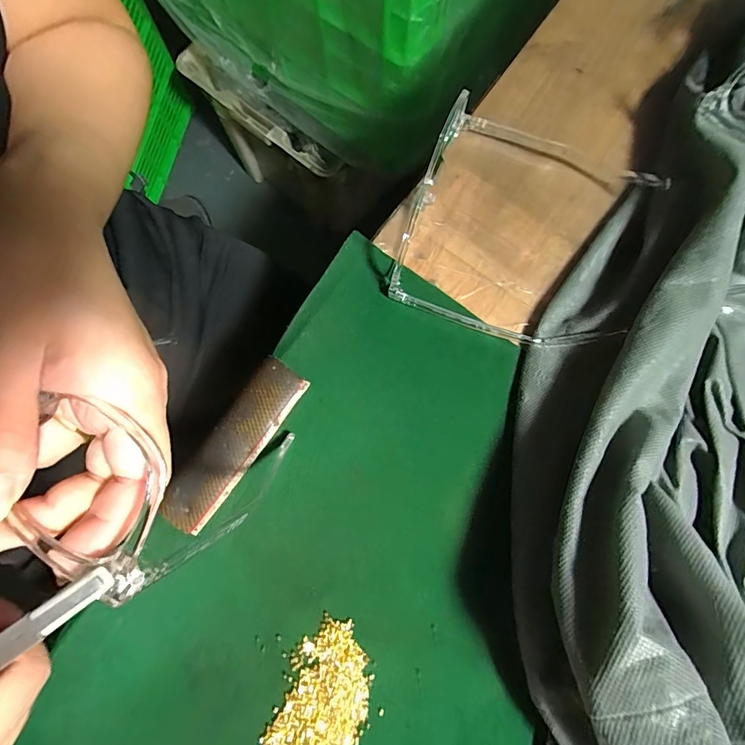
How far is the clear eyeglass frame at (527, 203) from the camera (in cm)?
29.8
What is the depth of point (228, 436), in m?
0.276
